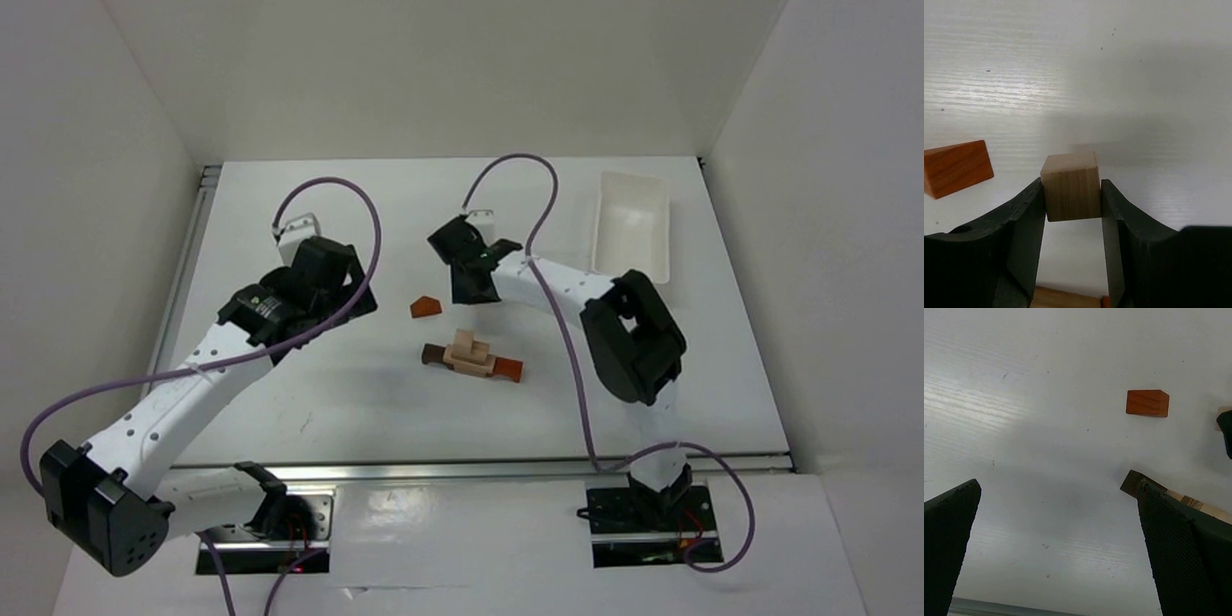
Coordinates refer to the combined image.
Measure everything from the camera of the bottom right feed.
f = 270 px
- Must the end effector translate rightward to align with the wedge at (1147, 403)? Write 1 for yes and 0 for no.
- 1
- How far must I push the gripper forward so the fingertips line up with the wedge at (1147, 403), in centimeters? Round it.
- About 17 centimeters
